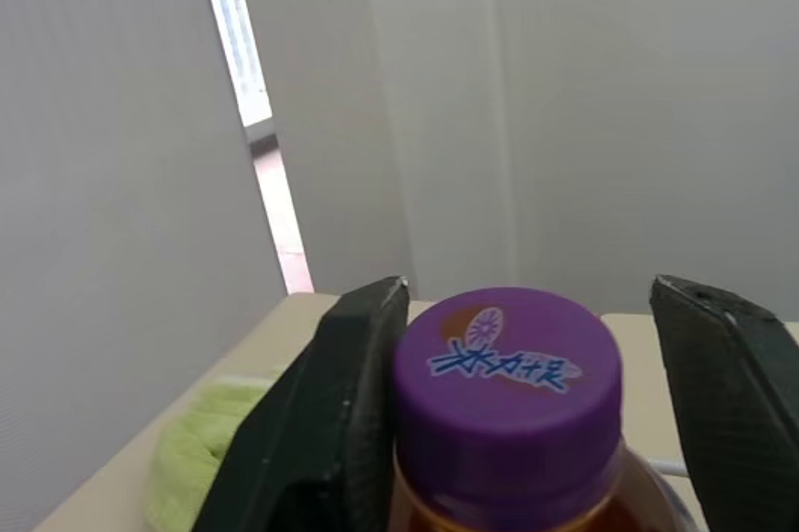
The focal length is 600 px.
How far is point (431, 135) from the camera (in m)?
0.814
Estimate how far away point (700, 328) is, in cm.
8.0
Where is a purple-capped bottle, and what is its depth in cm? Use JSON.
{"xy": [524, 502], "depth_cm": 6.7}
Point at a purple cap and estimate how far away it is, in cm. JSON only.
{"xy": [506, 372], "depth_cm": 7.2}
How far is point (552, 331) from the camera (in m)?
0.078
